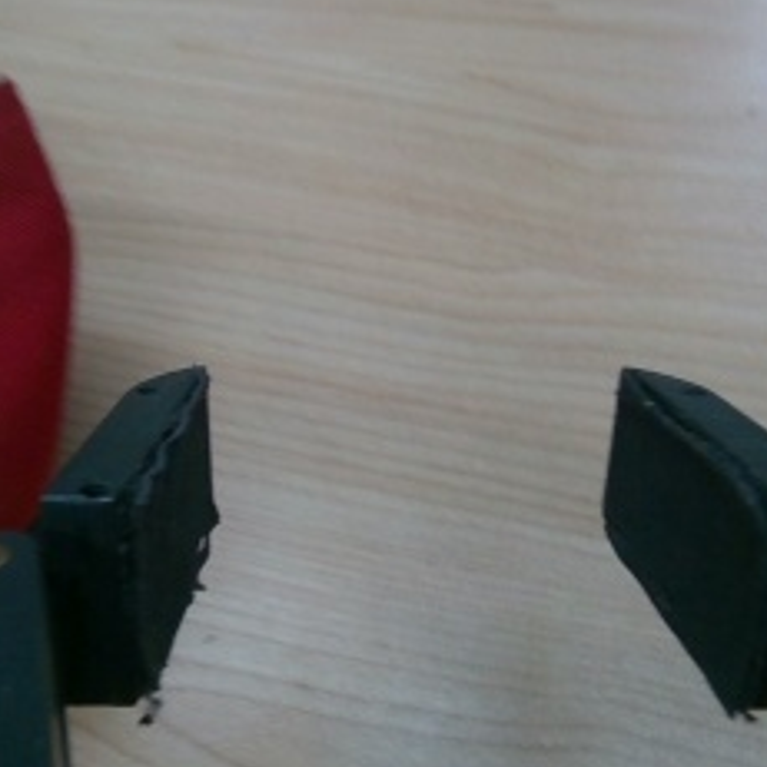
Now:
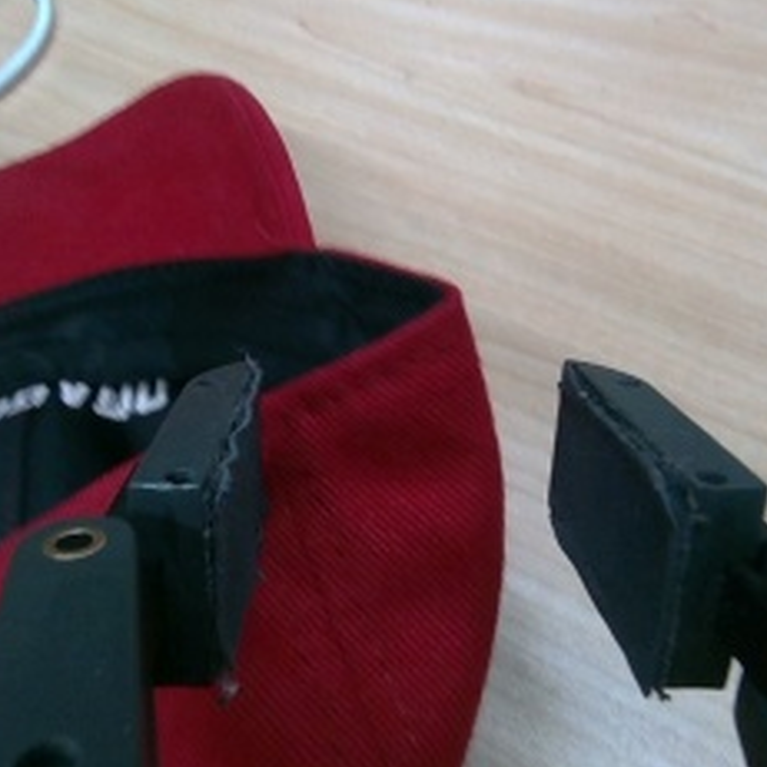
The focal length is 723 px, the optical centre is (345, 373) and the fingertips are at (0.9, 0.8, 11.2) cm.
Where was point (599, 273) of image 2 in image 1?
[244, 163]
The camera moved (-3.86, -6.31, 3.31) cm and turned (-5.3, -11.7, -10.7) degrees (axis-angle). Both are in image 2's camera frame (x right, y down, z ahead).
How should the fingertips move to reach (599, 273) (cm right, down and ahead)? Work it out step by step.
Match in image 1: (244, 163)
Lens distortion: small
With the camera's turn undone = (244, 163) rotated by (5.3, 11.7, 10.7) degrees = (439, 87)
Disparity in y = 87 - 273 = -186 px
Pixels from centre = 87 - 373 = -286 px
Depth = (focal length × move down - pixels from centre × move ahead) / disparity = (723 × (-6.31) - (-286) × 3.31) / (-186) = (-4562.13 - (-946.66)) / (-186) = -3615.47 / (-186) = 19.4 cm
Right of the camera = (x - centre x) × depth / focal length = (599 - 345) × 19.4 / 723 = 6.8 cm
Down from the camera = (y - centre y) × depth / focal length = (273 - 373) × 19.4 / 723 = -2.7 cm
From the fingertips = (right, down, depth) - fingertips = (6.8, -2.7, 19.4) - (0.9, 0.8, 11.2) = (5.9, -3.5, 8.2) cm
Between the fingers? no
